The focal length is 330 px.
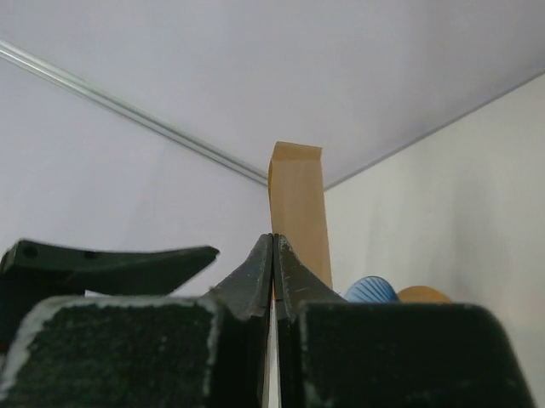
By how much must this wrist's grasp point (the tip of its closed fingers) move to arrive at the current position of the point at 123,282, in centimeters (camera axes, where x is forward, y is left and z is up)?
(6.9, 10.0, -3.4)

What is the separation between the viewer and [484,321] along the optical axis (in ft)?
0.106

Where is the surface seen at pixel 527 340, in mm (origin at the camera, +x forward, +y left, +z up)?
(390, -297, -160)

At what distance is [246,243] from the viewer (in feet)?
3.085

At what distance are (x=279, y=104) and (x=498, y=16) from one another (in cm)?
39.9

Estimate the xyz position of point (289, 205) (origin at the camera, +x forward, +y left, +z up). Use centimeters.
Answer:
(14.6, -0.6, 0.0)

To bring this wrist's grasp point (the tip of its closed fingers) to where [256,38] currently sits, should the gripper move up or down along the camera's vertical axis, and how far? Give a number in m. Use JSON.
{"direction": "up", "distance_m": 0.312}

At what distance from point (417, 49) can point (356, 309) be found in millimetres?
605

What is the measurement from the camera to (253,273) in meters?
0.098

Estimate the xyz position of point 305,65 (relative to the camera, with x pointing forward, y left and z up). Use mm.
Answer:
(611, -53, 258)

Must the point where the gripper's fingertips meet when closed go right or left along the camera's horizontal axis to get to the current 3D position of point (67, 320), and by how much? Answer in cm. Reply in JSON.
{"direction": "left", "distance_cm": 1.9}

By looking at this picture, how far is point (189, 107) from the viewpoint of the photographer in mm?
794

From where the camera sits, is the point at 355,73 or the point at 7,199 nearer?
the point at 355,73

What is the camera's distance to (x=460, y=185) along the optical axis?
558mm

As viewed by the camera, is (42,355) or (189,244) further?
(189,244)

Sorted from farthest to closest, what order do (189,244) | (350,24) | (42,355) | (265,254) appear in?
(189,244)
(350,24)
(265,254)
(42,355)

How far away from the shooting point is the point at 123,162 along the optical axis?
32.66 inches

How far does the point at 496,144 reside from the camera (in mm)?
529

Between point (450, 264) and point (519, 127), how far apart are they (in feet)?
0.771

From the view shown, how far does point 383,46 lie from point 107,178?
0.667 meters

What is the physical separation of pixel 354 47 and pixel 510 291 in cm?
43.5

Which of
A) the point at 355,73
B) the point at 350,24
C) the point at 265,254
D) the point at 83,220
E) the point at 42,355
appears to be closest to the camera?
the point at 42,355

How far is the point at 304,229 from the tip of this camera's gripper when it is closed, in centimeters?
1.5

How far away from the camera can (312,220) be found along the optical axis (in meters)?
0.154

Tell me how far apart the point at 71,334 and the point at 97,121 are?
929mm

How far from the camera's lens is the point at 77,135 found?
2.603 ft

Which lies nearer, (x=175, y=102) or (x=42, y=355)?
(x=42, y=355)
